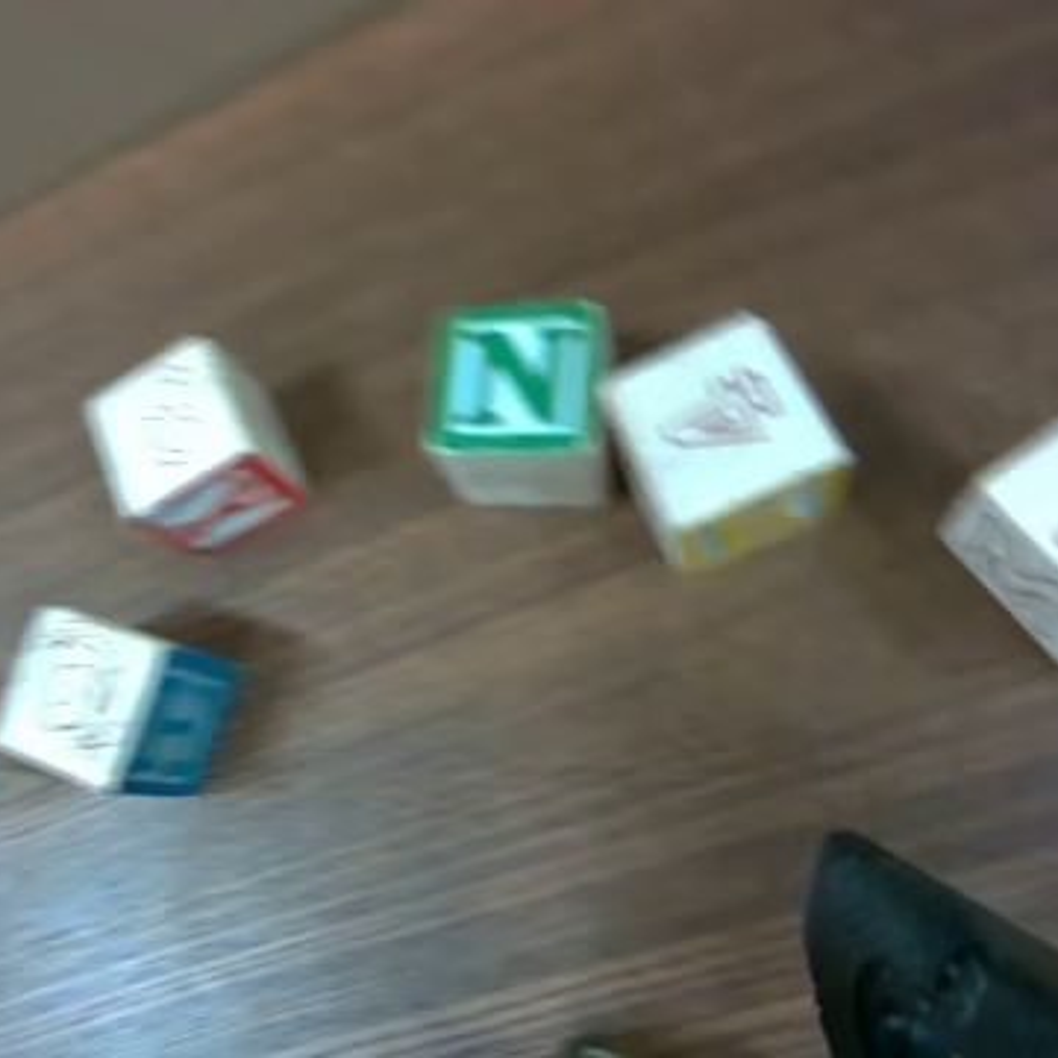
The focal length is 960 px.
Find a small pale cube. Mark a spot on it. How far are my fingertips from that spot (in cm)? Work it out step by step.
Where the fingertips would meet: at (388, 876), depth ≈ 9.5 cm
Small pale cube: at (186, 430), depth ≈ 19.2 cm
Ahead = object depth - fingertip depth = 19.2 - 9.5 = 9.7 cm
Right of the fingertips ≈ -4.1 cm
Down from the fingertips ≈ -5.4 cm
Straight-line distance = √(ahead² + right² + down²) = √(9.7² + (-4.1)² + (-5.4)²) = 11.8 cm
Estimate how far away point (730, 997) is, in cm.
15.8
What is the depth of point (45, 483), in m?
0.241
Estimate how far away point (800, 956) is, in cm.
15.6
